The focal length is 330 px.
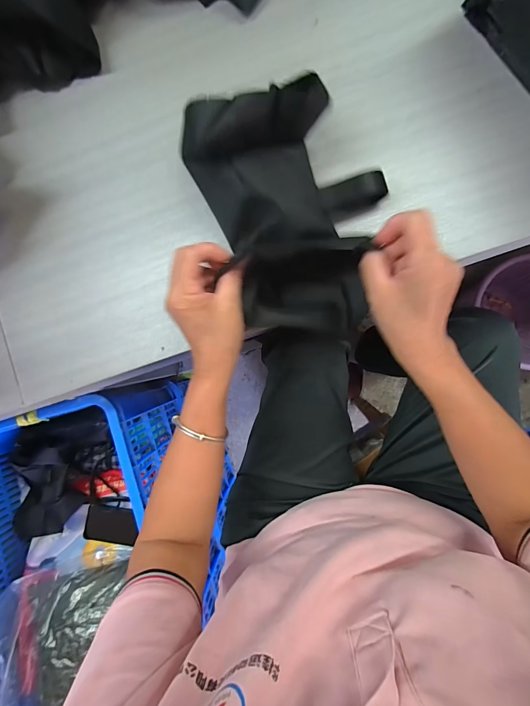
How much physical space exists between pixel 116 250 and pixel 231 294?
19.0cm

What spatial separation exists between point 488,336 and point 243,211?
1.206ft

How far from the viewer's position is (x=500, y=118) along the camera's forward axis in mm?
365

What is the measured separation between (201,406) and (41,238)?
307 mm

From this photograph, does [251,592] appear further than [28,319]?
No

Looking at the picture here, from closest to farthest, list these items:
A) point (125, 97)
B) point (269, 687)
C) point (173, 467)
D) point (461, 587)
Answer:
1. point (269, 687)
2. point (461, 587)
3. point (173, 467)
4. point (125, 97)

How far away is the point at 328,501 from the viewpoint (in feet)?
1.406

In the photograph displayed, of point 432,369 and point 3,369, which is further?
point 3,369

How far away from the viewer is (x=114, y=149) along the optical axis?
0.414 metres

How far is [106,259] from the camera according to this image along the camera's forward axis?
0.411 m

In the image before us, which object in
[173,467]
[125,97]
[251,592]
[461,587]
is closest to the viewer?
[461,587]

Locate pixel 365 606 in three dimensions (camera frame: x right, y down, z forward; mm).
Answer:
(74, 187, 251)

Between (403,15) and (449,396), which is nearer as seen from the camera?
(449,396)

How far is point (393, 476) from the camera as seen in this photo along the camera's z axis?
505mm

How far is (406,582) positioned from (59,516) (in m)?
0.705

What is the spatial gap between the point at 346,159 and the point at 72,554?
0.899 m

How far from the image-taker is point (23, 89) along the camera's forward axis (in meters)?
0.416

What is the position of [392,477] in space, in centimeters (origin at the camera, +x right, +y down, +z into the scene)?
(19.2, 18.7, 50.6)

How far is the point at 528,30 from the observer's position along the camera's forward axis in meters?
0.324

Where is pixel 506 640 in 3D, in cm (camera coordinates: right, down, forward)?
(14.2, 16.8, 20.1)

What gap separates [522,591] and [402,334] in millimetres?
202

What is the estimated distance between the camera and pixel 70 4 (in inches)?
13.87

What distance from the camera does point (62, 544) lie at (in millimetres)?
719
